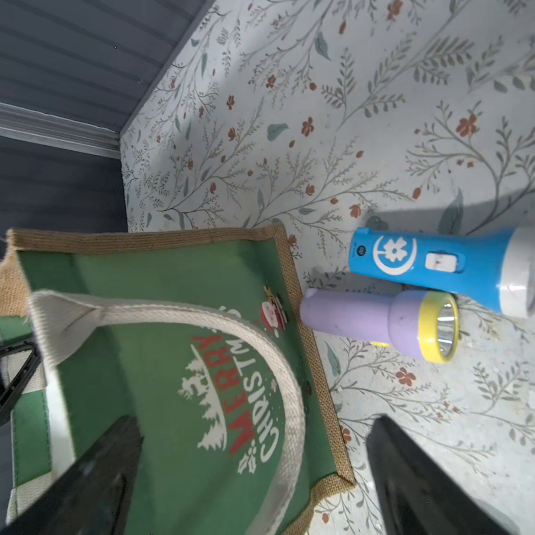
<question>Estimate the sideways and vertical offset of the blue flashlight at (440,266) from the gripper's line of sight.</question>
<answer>11.4 centimetres right, then 0.1 centimetres up</answer>
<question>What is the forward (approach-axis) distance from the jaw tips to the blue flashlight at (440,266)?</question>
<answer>10.6 centimetres</answer>
